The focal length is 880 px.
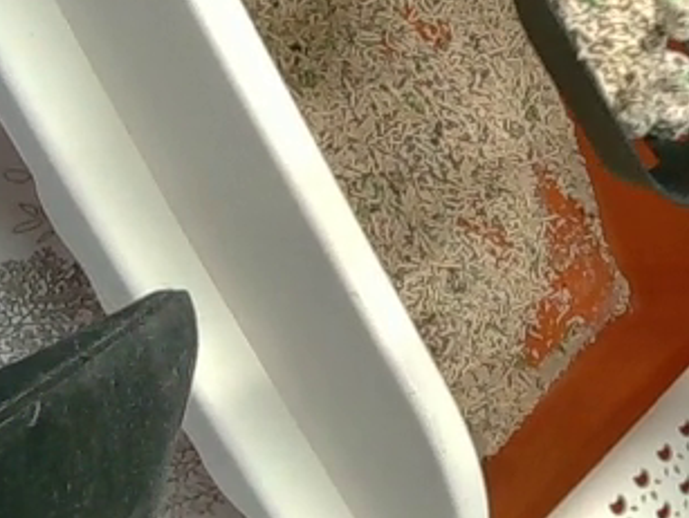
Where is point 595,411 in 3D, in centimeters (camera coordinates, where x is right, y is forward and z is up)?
(12.4, 42.5, -7.5)

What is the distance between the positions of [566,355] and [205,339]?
0.850ft

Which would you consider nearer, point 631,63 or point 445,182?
point 631,63

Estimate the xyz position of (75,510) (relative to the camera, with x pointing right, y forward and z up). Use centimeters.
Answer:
(-3.2, 11.1, -3.0)

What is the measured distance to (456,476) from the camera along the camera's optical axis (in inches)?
8.79

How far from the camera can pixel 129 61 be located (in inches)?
8.29

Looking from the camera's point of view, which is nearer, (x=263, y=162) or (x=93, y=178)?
(x=263, y=162)

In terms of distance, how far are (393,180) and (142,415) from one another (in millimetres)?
262

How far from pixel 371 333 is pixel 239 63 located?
0.222ft

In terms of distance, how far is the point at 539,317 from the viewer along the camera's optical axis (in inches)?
17.26

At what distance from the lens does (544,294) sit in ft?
1.443

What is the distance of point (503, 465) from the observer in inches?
16.24

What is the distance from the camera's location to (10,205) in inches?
13.04

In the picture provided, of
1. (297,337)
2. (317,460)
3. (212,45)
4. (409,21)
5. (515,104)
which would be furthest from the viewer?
(515,104)

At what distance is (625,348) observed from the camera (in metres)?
0.456

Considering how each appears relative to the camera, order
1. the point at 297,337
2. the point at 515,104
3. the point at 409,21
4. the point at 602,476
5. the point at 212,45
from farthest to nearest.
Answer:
1. the point at 515,104
2. the point at 409,21
3. the point at 602,476
4. the point at 297,337
5. the point at 212,45

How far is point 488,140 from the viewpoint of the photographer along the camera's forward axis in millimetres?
414

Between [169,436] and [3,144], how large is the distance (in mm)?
217

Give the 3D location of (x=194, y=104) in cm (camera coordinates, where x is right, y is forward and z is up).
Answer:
(-3.3, 20.2, 3.5)

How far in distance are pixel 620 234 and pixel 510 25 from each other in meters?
0.124

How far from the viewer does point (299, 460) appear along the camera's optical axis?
0.834ft

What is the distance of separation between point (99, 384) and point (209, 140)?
98 millimetres

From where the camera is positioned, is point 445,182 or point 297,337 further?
point 445,182
